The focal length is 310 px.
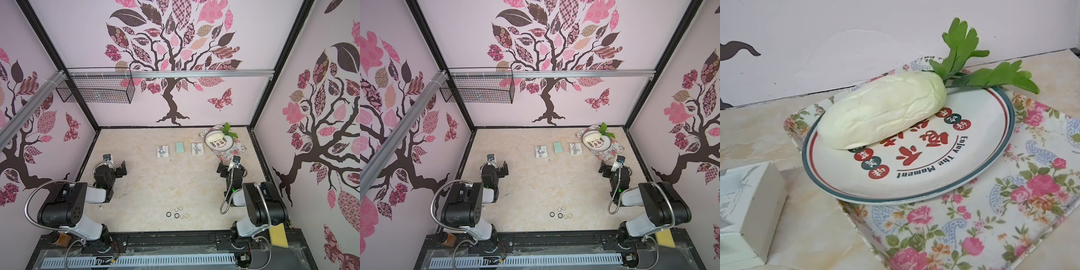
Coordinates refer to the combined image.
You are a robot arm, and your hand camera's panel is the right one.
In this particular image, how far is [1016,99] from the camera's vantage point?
1.108 feet

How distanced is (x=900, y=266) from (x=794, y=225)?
10.6cm

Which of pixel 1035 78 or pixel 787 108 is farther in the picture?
pixel 787 108

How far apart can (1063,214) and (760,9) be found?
416 mm

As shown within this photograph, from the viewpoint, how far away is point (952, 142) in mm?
304

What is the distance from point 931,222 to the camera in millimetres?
243

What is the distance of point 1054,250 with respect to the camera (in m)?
0.200

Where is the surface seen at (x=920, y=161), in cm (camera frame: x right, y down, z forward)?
(2.1, 2.4, 29.3)

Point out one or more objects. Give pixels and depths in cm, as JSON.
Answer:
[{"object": "plate", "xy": [963, 156], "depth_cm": 28.4}]

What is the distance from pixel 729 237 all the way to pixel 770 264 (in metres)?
0.038

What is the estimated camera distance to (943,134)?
31.9 cm

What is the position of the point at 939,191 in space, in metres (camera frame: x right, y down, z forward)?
(0.032, 0.040, 0.232)

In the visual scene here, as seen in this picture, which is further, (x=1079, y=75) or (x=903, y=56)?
(x=903, y=56)

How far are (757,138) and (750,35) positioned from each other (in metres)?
0.127

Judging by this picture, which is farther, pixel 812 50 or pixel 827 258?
pixel 812 50

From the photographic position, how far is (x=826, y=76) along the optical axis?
477 mm

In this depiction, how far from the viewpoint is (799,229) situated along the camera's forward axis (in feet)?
0.904

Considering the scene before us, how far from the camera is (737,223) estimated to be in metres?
0.242
